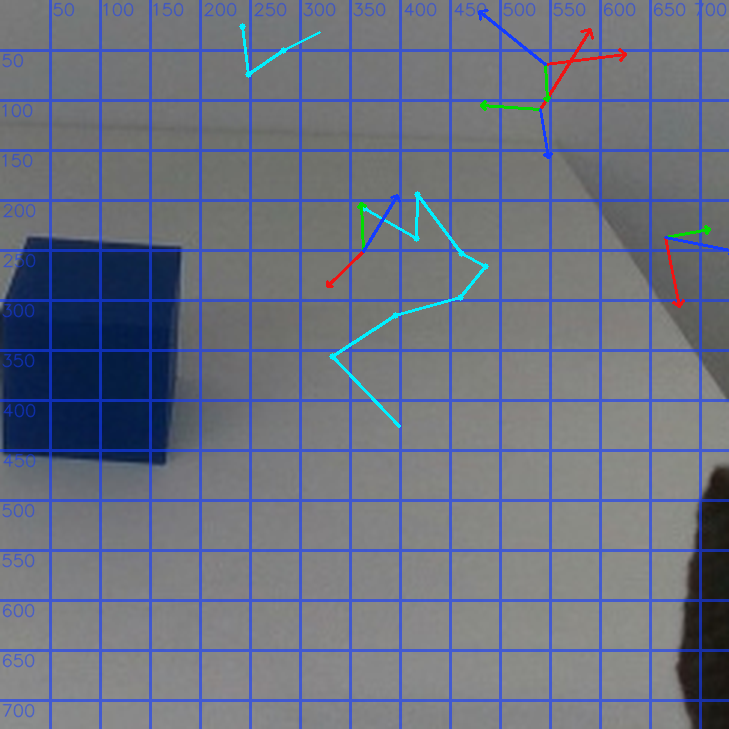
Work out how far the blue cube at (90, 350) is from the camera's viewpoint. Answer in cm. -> Around 40 centimeters.
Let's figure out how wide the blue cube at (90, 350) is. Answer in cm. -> Just about 5 centimeters.
